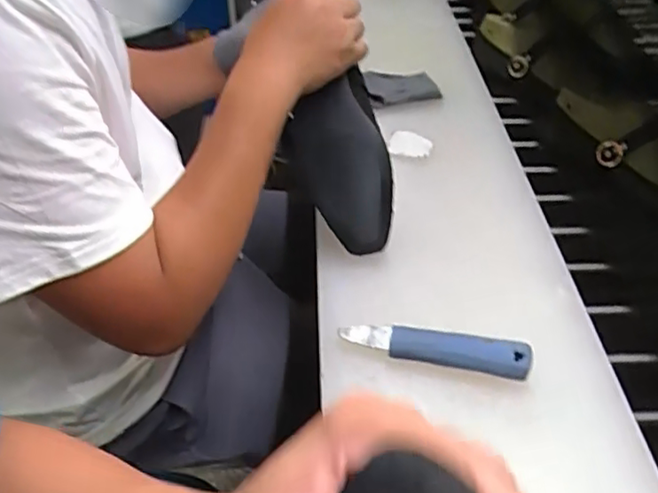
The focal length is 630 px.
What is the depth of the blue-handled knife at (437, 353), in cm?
53.7
